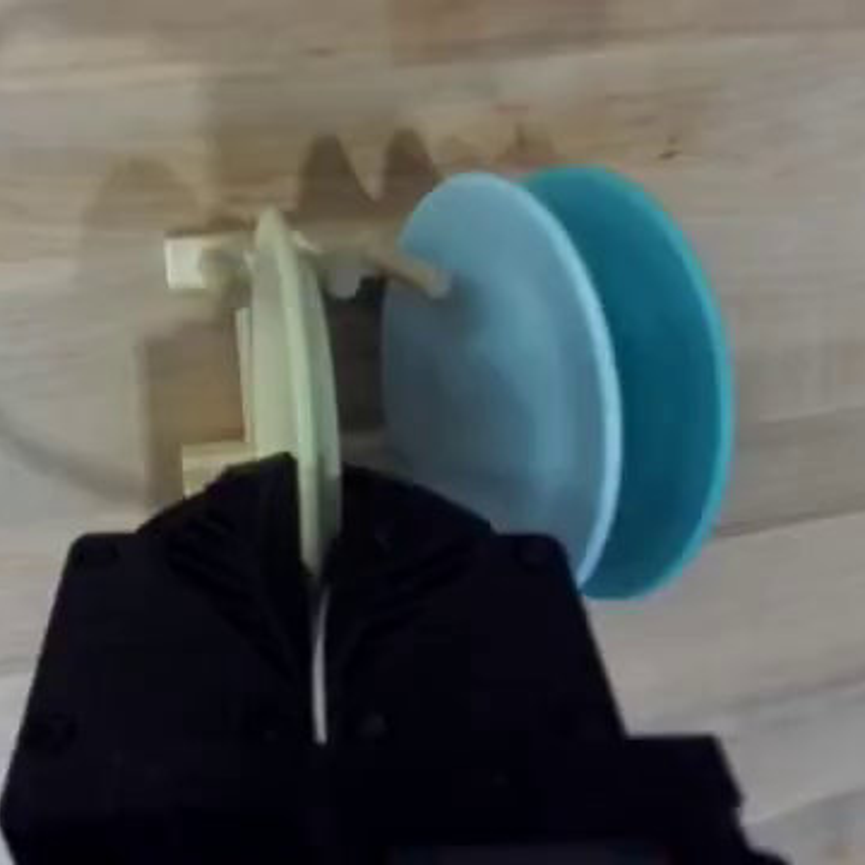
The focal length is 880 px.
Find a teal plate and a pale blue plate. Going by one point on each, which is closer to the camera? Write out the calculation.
Teal plate: pixel (637, 253), depth ≈ 19.9 cm
Pale blue plate: pixel (503, 409), depth ≈ 22.3 cm
Depths: 19.9 < 22.3
Closer: teal plate
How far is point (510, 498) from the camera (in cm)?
22.6
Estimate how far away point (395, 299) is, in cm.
26.4
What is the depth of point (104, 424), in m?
0.280
